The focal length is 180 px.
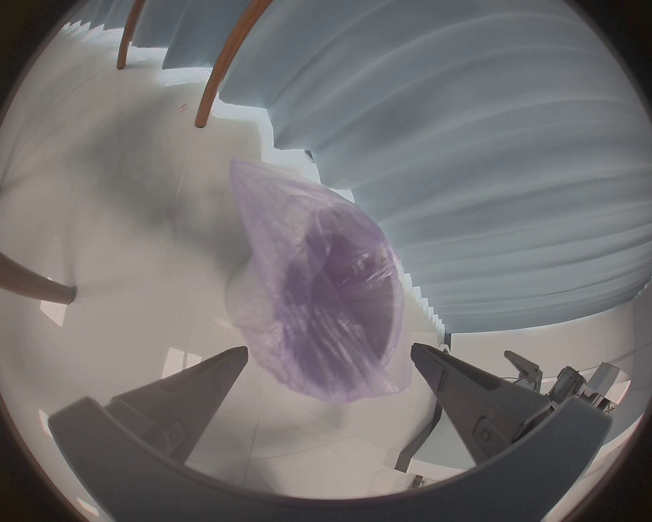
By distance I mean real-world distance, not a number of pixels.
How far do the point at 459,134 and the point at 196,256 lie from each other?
62.5 cm

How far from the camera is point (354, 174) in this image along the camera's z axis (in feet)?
1.524

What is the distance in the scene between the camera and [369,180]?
0.538 meters

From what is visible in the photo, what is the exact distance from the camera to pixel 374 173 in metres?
0.487

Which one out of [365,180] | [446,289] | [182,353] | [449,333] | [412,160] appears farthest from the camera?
[449,333]

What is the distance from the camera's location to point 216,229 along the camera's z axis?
0.314m

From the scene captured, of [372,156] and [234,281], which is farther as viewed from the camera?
[372,156]

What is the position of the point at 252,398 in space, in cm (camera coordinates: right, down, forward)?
(-15.5, 29.0, 30.0)

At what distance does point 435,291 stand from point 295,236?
1.145 m

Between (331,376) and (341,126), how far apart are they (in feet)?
1.764

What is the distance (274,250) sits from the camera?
0.134 metres

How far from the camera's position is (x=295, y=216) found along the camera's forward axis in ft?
0.499

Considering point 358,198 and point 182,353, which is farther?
point 358,198

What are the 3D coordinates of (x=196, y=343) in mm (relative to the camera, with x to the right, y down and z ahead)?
(-230, 146, 255)

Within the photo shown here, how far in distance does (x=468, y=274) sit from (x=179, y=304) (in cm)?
110.1

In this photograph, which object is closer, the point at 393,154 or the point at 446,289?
the point at 393,154

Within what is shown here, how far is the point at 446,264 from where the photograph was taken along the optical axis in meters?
0.717

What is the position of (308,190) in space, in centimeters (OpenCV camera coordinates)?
(-1.7, -7.3, 17.2)

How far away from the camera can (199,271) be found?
0.283 meters

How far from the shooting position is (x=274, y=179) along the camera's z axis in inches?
6.04

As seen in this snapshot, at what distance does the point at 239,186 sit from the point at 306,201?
6.2 centimetres

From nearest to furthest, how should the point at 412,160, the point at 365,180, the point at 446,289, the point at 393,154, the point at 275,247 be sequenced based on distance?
the point at 275,247 → the point at 393,154 → the point at 412,160 → the point at 365,180 → the point at 446,289

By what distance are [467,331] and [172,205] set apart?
2432 mm
